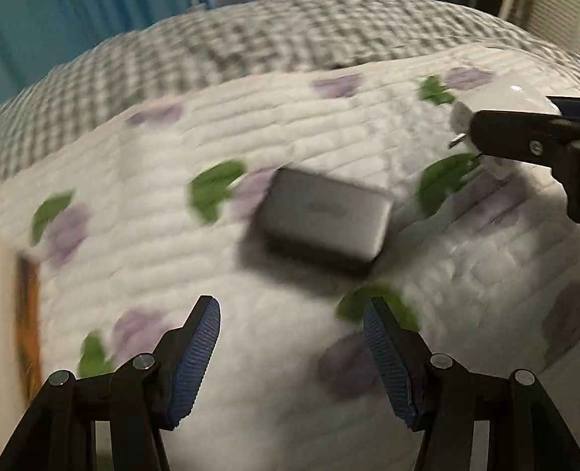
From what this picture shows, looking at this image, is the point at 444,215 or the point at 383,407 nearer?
the point at 383,407

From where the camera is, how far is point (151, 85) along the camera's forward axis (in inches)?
8.37

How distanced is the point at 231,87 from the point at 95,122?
0.410 feet

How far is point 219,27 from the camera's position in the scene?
0.256 m

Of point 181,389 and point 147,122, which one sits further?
point 147,122

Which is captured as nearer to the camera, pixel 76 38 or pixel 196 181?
pixel 196 181

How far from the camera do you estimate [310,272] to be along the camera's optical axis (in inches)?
6.74

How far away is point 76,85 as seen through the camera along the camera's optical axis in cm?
22.9

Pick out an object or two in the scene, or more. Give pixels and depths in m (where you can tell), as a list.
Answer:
- quilted floral bedspread (253, 144): 0.197 m
- white charger (500, 104)
- dark grey rectangular block (324, 225): 0.151 m

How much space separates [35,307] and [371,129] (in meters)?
0.274

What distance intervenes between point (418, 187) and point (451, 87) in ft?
0.338

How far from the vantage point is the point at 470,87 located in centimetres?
18.8

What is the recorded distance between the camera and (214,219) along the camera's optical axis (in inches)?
7.06

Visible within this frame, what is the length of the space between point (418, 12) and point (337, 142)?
0.290m

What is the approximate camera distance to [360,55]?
24.3cm

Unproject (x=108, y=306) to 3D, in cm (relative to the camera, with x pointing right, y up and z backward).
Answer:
(-10.7, -4.3, -15.3)

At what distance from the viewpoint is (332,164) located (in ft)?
0.652

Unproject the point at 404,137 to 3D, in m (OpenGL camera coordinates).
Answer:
(0.082, 0.069, -0.198)
